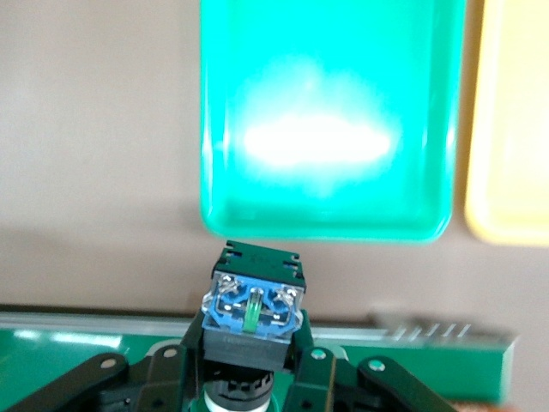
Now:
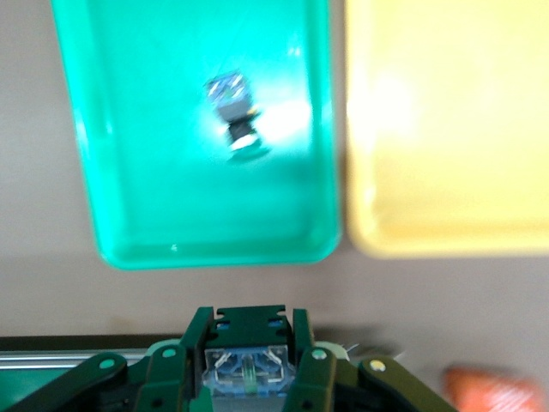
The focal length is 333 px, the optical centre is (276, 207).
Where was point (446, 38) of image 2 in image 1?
out of view
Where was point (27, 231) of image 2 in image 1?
[120, 192]
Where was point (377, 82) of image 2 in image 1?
[497, 74]
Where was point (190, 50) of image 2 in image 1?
[322, 27]
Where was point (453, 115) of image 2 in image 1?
out of view
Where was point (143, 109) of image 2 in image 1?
[267, 78]
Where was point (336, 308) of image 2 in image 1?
[435, 296]
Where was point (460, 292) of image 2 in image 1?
out of view
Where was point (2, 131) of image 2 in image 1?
[115, 88]
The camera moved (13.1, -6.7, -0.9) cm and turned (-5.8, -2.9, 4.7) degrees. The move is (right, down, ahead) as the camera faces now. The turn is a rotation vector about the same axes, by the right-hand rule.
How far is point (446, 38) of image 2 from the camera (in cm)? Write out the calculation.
In image 1: out of view, so can't triangulate
Depth ~ 30.5 cm
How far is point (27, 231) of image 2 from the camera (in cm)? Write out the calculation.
In image 1: (120, 192)
Lens distortion: small
Without the rotation = (120, 192) rotated by (5.8, 2.9, -4.7) degrees = (137, 171)
Parallax in x = 137 - 27 = 110 px
Pixels from centre = 137 - 276 = -139 px
Depth = (focal length * move right - pixels from centre * move ahead) / parallax = (333 * 13.1 - (-139) * (-0.9)) / 110 = (4362.3 - 125.1) / 110 = 4237.2 / 110 = 38.5 cm
